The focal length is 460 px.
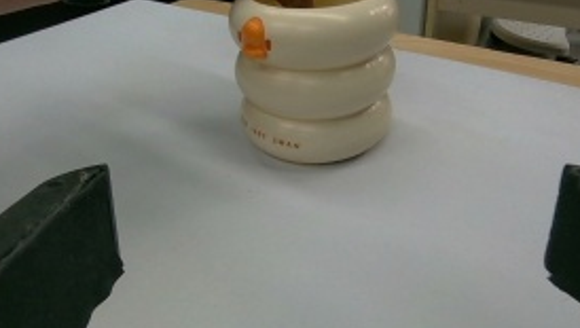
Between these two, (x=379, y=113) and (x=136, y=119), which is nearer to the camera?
(x=379, y=113)

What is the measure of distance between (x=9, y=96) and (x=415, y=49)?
389 mm

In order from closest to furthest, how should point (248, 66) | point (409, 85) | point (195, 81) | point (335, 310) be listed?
1. point (335, 310)
2. point (248, 66)
3. point (409, 85)
4. point (195, 81)

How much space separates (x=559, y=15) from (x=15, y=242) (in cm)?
149.3

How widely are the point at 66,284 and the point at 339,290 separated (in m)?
0.16

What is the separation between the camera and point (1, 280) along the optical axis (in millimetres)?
61

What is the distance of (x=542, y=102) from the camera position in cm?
34.8

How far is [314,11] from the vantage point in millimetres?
243

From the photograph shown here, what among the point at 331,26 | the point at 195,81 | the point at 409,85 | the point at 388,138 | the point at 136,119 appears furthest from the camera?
the point at 195,81

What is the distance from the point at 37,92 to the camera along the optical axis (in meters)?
0.41

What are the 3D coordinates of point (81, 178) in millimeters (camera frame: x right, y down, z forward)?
(-38, 3, 84)

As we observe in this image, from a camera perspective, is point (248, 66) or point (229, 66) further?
point (229, 66)

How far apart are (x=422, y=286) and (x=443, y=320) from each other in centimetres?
1.9

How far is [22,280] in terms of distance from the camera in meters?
0.07

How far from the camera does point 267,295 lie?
21.5cm

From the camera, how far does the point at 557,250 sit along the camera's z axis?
0.09m

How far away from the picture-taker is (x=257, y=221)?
0.845 ft

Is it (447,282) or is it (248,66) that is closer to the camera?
(447,282)

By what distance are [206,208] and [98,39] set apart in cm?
34.5

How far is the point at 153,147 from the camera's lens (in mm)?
326

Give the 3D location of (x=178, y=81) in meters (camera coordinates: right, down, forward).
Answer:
(-0.100, -0.074, 0.412)

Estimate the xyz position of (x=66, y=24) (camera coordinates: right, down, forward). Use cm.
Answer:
(-27.9, -17.5, 56.7)

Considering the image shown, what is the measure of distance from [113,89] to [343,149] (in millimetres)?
231
